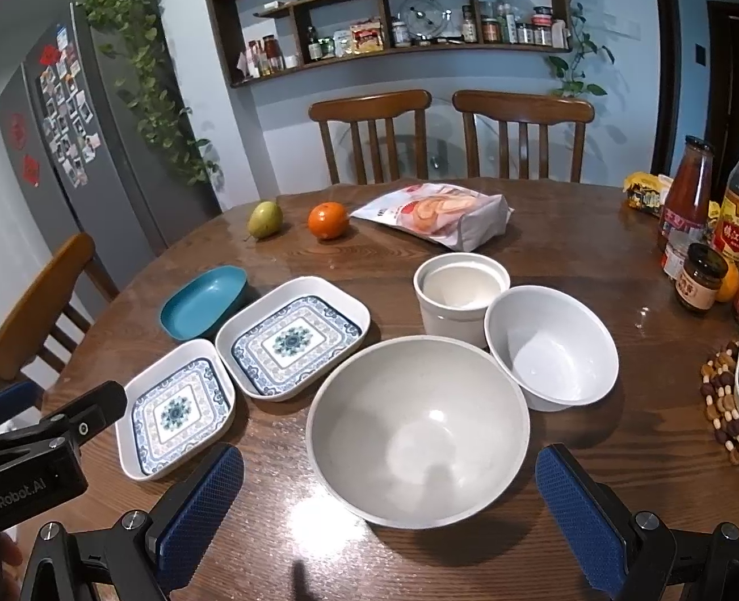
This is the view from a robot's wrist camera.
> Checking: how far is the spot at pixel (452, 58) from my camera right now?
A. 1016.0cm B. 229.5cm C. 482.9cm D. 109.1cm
D. 109.1cm
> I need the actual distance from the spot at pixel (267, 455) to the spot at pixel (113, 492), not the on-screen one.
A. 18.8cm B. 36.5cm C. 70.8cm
A. 18.8cm
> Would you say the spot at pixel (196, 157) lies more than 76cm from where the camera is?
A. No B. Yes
B. Yes
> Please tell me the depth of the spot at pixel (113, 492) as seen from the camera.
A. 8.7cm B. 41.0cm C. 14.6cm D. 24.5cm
D. 24.5cm
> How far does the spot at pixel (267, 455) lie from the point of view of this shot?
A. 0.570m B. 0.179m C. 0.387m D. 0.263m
D. 0.263m
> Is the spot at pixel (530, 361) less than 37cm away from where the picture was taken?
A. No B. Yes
B. Yes
